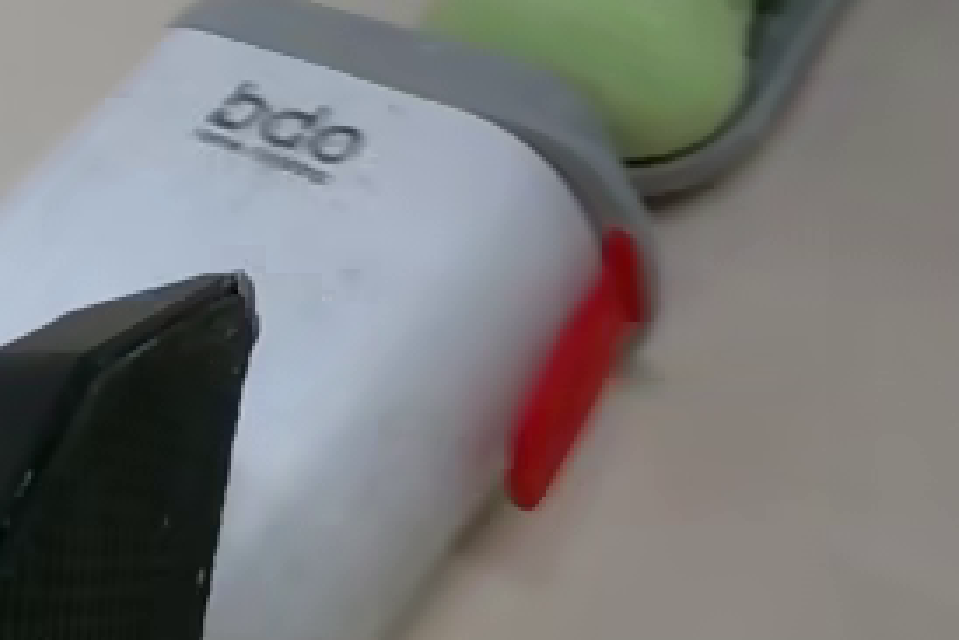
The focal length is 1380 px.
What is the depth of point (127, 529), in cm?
7.9
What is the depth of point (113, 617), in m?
0.076
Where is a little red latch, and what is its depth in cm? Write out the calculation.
Location: (607, 316)
Opposite edges: (515, 501), (636, 252)
Size in pixels = √((636 - 515)² + (501 - 252)²) = 277 px
True size ≈ 3.2 cm
Distance from the camera = focal length × true size / size in pixels = 1380 × 3.2 / 277 = 15.9 cm
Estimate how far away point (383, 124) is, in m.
0.156
